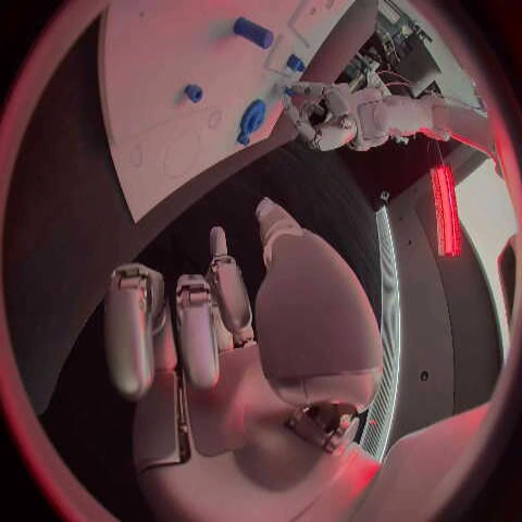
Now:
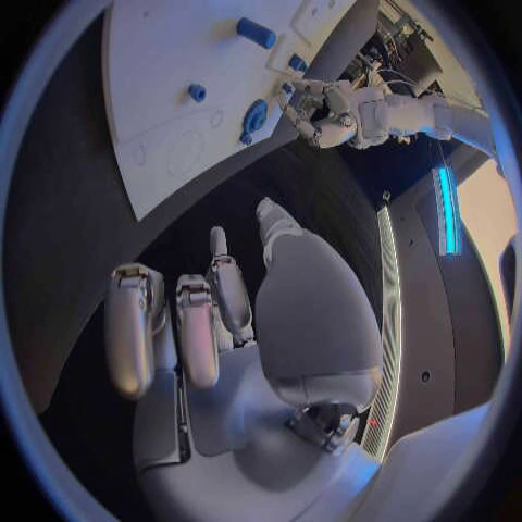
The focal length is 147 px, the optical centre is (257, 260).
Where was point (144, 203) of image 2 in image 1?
[141, 205]
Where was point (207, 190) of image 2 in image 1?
[205, 191]
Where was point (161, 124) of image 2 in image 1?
[158, 125]
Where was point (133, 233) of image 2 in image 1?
[131, 234]
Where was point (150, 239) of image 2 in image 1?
[148, 240]
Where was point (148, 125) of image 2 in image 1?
[145, 126]
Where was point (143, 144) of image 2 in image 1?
[139, 145]
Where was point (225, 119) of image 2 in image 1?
[223, 119]
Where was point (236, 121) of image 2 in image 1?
[234, 121]
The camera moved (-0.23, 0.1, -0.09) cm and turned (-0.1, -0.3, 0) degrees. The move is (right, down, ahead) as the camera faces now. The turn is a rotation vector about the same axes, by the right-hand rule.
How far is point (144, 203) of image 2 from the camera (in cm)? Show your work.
Same point in image 1: (141, 205)
Lens distortion: too large to triangulate
Depth ≈ 16.0 cm
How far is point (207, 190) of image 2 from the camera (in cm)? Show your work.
Same point in image 1: (205, 191)
Lens distortion: too large to triangulate
Depth ≈ 32.5 cm
